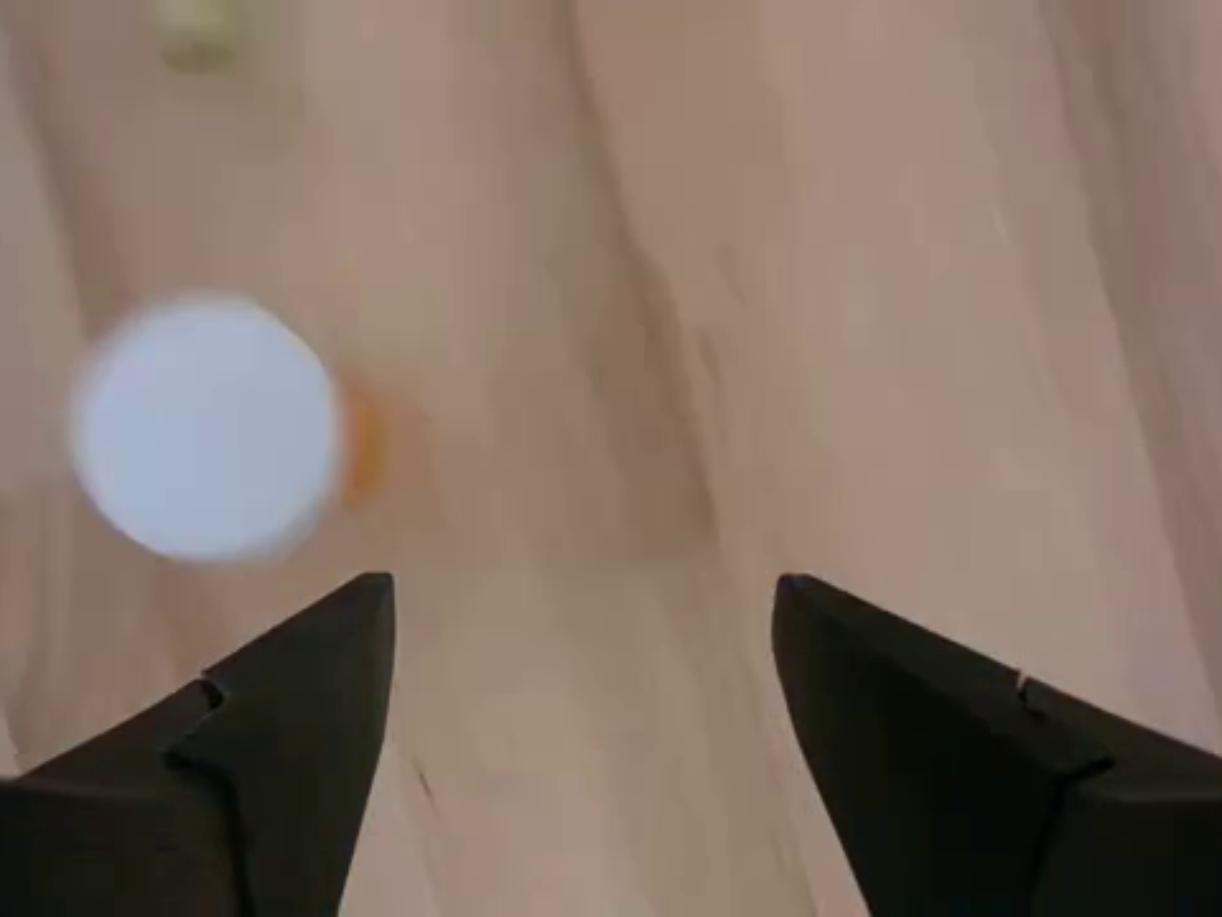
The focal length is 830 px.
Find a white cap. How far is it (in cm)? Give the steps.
Position in the image: (207, 411)
Edge pixels: (72, 426), (339, 426)
Apparent size = 339 - 72 = 267 px
True size ≈ 4.4 cm
Depth = focal length * true size / apparent size = 830 * 4.4 / 267 = 13.7 cm
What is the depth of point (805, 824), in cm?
20.7
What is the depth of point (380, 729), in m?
0.098
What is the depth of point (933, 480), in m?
0.207
